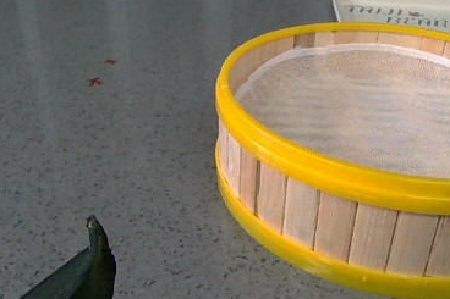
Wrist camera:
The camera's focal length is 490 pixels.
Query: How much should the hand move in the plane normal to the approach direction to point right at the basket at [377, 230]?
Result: 0.039 m right; 0.068 m down
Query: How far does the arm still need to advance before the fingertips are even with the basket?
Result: 0.094 m
